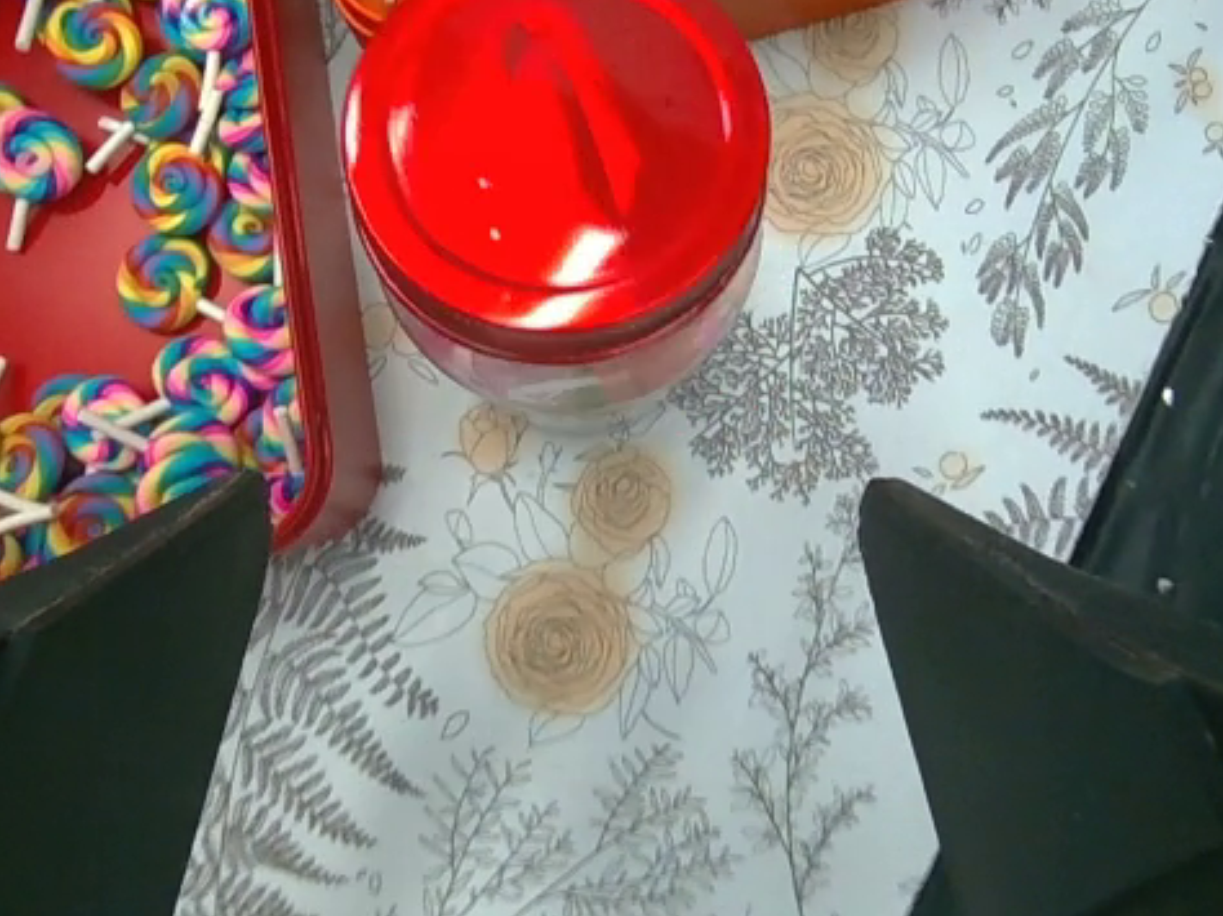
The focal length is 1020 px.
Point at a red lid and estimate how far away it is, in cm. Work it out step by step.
Location: (556, 122)
Endpoints: (344, 150), (767, 150)
Size in the image = 767 - 344 = 423 px
Real size ≈ 6.0 cm
Depth = focal length × real size / size in the image = 1020 × 6.0 / 423 = 14.5 cm
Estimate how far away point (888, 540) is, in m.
0.137
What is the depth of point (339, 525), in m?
0.254
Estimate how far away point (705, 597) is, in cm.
27.2
